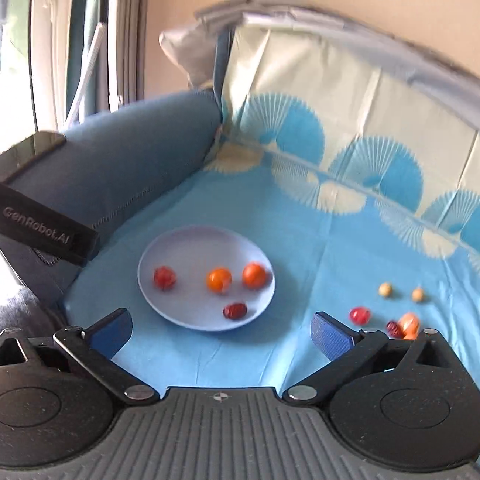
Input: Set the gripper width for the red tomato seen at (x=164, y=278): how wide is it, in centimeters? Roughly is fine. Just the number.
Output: 3
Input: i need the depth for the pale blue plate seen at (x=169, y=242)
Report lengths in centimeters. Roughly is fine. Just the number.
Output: 44
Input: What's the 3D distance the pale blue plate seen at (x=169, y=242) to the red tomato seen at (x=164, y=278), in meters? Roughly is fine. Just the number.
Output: 0.08
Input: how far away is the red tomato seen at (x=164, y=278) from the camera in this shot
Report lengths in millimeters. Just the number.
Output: 378
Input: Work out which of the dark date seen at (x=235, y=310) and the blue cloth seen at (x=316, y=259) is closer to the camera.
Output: dark date
